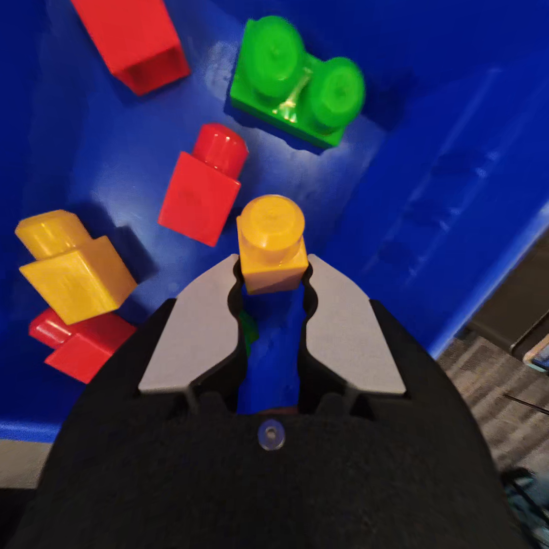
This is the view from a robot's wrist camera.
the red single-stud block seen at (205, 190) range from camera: 0.12 meters
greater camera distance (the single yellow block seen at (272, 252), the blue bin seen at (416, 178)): the blue bin
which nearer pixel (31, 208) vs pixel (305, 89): pixel (305, 89)
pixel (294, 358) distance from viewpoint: 0.17 meters
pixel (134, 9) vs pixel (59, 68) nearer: pixel (134, 9)
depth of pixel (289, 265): 0.11 meters
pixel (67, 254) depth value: 0.12 meters
